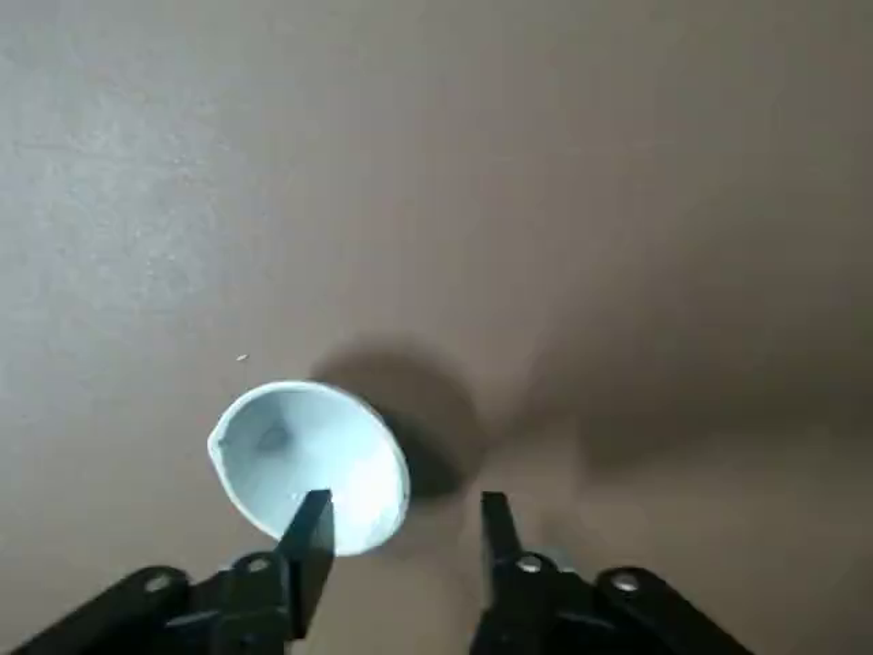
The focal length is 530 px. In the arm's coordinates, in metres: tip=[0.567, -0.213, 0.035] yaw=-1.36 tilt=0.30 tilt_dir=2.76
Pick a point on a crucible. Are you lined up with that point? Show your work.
Crucible: pixel (310, 463)
Where the gripper would land: (415, 497)
Offset right in the picture ≈ -0.042 m
Offset up in the picture ≈ -0.003 m
Picture right, in the arm's axes = (cos(yaw), sin(yaw)) = (cos(-1.36), sin(-1.36)) = (0.209, -0.978)
Picture up, in the arm's axes = (-sin(yaw), cos(yaw)) = (0.978, 0.209)
Move = offset right × picture right + offset up × picture up = -0.042 × (0.209, -0.978) + (-0.003) × (0.978, 0.209) = (-0.012, 0.040) m
New position = tip + move = (0.567, -0.213) + (-0.012, 0.040) = (0.555, -0.173) m
Distance to move = √((-0.012)² + 0.040²) = 0.042 m
Lined up (within 0.02 m)? 0.042 ≥ 0.02, so no
